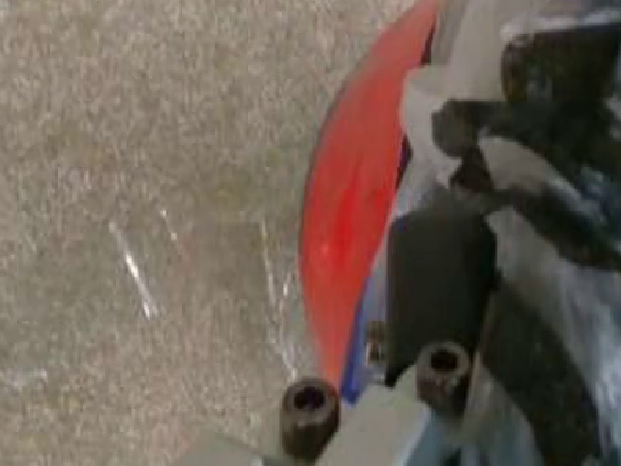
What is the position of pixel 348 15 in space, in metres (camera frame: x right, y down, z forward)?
(0.025, -0.104, 0.429)

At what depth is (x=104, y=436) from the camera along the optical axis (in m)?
0.38

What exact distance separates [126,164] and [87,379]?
0.09 metres

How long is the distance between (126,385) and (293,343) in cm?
9.3

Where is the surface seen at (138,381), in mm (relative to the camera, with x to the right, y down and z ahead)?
(-90, 59, 381)

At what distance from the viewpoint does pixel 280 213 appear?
1.353ft

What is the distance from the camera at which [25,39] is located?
36.7 centimetres

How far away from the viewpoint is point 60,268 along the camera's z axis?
36.7 cm

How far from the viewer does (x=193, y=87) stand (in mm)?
390

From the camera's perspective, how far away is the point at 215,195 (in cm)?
39.2

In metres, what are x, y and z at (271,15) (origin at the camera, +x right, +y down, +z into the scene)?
(-0.022, -0.098, 0.409)

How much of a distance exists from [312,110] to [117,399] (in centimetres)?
16.3

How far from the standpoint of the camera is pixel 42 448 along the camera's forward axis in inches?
14.45

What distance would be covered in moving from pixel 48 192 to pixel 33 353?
62 millimetres

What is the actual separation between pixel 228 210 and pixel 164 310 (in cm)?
5.4

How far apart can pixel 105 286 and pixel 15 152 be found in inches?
2.63

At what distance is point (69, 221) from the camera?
369 millimetres

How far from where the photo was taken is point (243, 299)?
0.40 metres
